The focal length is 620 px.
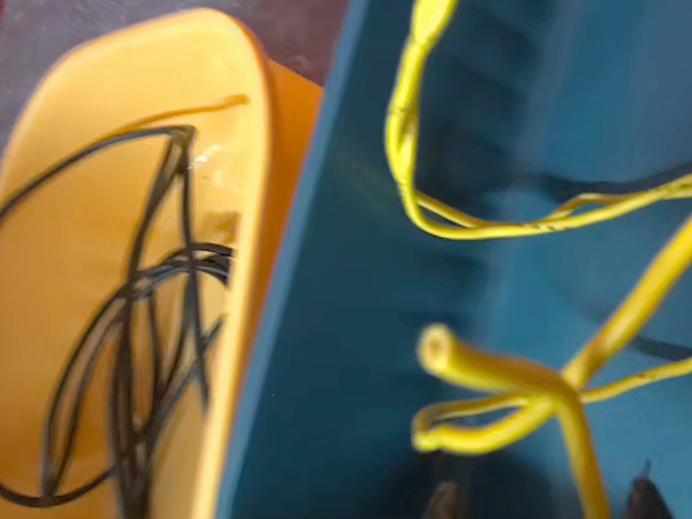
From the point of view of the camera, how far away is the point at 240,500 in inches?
6.04

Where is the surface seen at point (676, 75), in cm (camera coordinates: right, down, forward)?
(8.5, -4.4, 14.3)

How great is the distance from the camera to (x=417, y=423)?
17.6 cm

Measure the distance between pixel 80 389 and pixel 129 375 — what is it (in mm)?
18

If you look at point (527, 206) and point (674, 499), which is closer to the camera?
point (674, 499)

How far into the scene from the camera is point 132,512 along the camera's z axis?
29.4 centimetres

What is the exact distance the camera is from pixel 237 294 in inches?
6.32

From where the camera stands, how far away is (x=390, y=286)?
16.4cm

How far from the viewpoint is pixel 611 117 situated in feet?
0.514

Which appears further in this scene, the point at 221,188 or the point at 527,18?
the point at 221,188

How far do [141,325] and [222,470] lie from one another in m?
0.161

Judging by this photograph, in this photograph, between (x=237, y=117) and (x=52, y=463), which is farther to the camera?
(x=52, y=463)

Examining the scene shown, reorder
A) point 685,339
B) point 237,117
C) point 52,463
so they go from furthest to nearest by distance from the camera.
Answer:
point 52,463 > point 237,117 > point 685,339

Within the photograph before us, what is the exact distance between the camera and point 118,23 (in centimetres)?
40.6

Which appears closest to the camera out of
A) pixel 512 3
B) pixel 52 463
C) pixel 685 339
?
pixel 685 339

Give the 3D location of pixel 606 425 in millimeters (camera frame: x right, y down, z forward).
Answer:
(65, 40, 152)

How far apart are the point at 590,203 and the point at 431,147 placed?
4.5cm

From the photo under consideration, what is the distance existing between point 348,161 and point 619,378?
83 mm

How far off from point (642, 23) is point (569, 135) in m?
0.036

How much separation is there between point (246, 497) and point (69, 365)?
0.543 feet

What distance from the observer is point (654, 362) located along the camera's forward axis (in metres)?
0.143

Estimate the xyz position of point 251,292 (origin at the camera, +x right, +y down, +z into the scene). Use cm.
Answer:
(-2.0, 0.6, 16.0)

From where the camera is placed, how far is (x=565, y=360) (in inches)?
6.35
